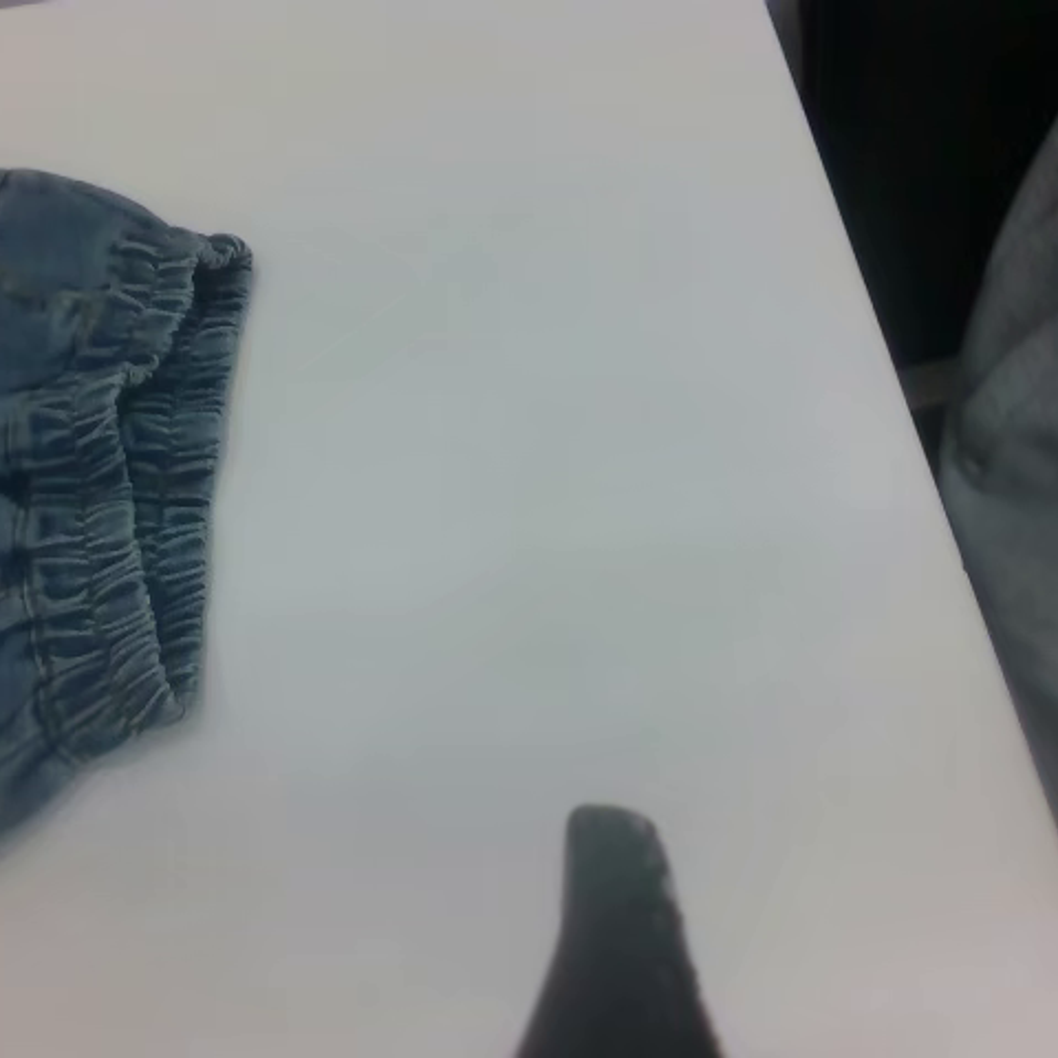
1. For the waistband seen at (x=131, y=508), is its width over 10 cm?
No.
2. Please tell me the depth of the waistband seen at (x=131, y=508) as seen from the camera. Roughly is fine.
49 cm.
